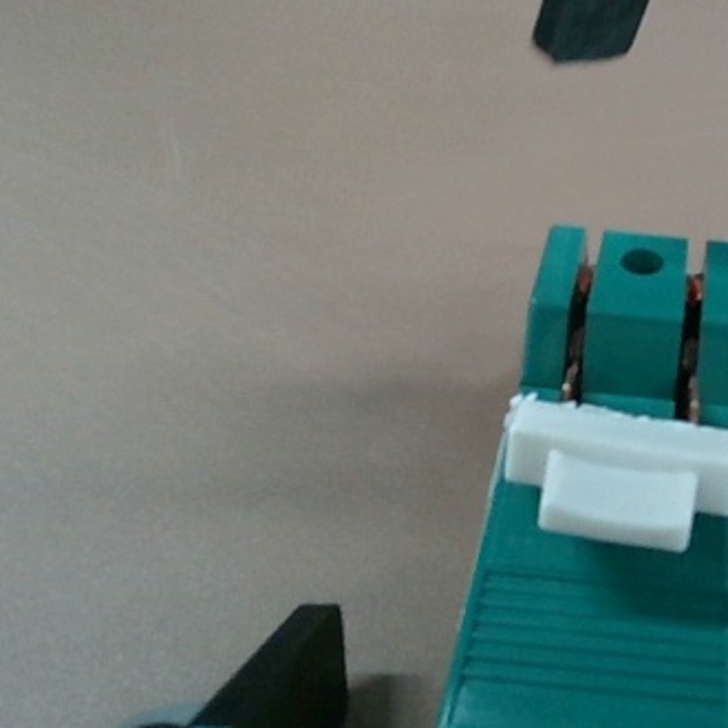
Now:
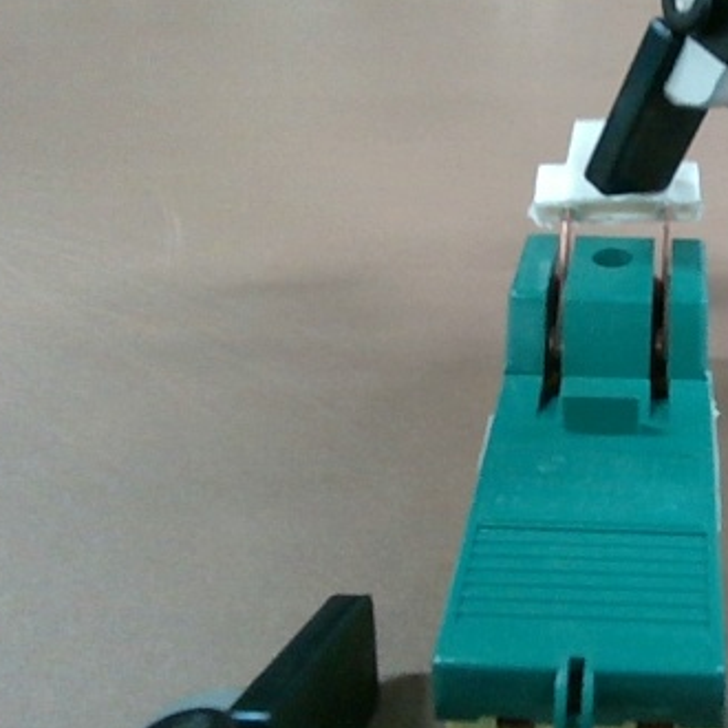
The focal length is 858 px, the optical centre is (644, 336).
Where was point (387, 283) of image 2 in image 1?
[396, 237]
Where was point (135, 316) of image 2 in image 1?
[131, 261]
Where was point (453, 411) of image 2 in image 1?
[462, 395]
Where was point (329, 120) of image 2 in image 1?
[340, 34]
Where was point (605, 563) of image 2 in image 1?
[620, 625]
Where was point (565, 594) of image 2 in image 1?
[577, 660]
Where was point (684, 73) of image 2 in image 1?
moved
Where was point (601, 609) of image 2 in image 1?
[613, 681]
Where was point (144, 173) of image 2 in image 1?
[142, 87]
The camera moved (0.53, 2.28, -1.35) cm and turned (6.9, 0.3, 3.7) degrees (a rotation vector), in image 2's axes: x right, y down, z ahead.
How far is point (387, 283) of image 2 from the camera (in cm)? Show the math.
Same point in image 1: (396, 237)
Lens distortion: small
With the camera's turn undone = (396, 237) rotated by (-6.9, -0.3, -3.7) degrees = (390, 357)
Parallax in y = 357 - 283 = 74 px
Pixels from centre = 357 - 336 = 21 px
Depth = (focal length × move down - pixels from centre × move ahead) / parallax = (858 × 2.28 - 21 × (-1.35)) / 74 = (1956.24 - (-28.35)) / 74 = 1984.59 / 74 = 26.8 cm
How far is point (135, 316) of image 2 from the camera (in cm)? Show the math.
Same point in image 1: (131, 261)
Lens distortion: small
With the camera's turn undone = (131, 261) rotated by (-6.9, -0.3, -3.7) degrees = (125, 398)
Parallax in y = 398 - 316 = 82 px
Pixels from centre = 398 - 336 = 62 px
Depth = (focal length × move down - pixels from centre × move ahead) / parallax = (858 × 2.28 - 62 × (-1.35)) / 82 = (1956.24 - (-83.7)) / 82 = 2039.94 / 82 = 24.9 cm
